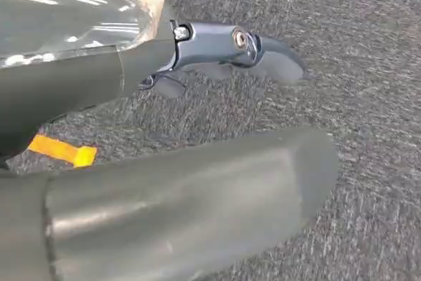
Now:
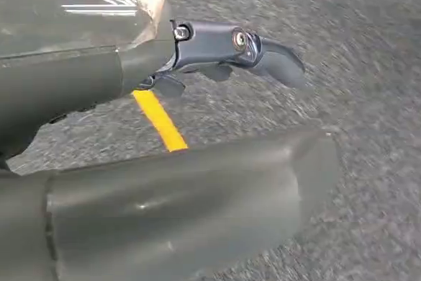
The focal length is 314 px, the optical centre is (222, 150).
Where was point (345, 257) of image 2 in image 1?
[337, 204]
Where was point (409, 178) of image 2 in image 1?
[391, 120]
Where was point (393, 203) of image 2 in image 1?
[378, 146]
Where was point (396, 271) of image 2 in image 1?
[387, 210]
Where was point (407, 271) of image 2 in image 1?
[398, 209]
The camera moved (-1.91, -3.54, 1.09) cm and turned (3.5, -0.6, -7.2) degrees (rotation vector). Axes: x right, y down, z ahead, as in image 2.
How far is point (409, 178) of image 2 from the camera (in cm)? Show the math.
In image 1: (391, 120)
Lens distortion: small
Without the rotation = (391, 120) rotated by (-3.5, 0.6, 7.2) degrees = (396, 161)
Shift in y = 161 - 178 = -17 px
Pixels from centre = 161 - 150 = 11 px
Depth = (focal length · move down - pixels from centre · move ahead) / shift = (314 · (-3.54) - 11 · 1.09) / (-17) = (-1111.56 - 11.99) / (-17) = -1123.55 / (-17) = 66.1 cm
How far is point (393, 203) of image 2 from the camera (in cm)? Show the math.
In image 1: (378, 146)
Lens distortion: small
Without the rotation = (378, 146) rotated by (-3.5, 0.6, 7.2) degrees = (381, 185)
Shift in y = 185 - 203 = -18 px
Pixels from centre = 185 - 150 = 35 px
Depth = (focal length · move down - pixels from centre · move ahead) / shift = (314 · (-3.54) - 35 · 1.09) / (-18) = (-1111.56 - 38.15) / (-18) = -1149.71 / (-18) = 63.9 cm
